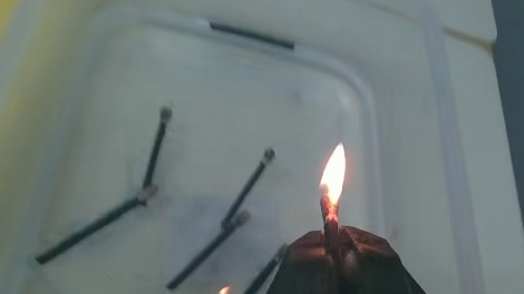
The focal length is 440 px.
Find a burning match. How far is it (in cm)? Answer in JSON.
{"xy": [148, 190], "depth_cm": 16.5}
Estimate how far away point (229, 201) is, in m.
0.175
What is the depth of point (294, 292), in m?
0.075
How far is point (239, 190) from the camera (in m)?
0.178
